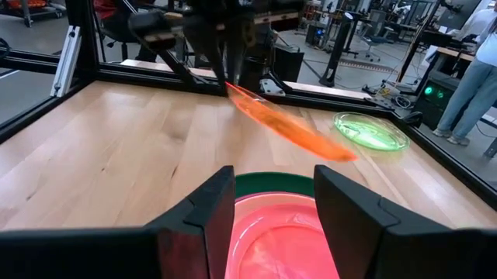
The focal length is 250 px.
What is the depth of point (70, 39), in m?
0.488
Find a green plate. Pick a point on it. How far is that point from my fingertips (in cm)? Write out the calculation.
Where the fingertips would meet: at (273, 183), depth ≈ 10.9 cm
Green plate: at (366, 130), depth ≈ 54.7 cm
Ahead = object depth - fingertip depth = 54.7 - 10.9 = 43.8 cm
Right of the fingertips ≈ 24.6 cm
Down from the fingertips ≈ -4.0 cm
Distance = √(ahead² + right² + down²) = √(43.8² + 24.6² + (-4.0)²) = 50.4 cm
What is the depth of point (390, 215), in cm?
6.3
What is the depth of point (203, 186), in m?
0.083
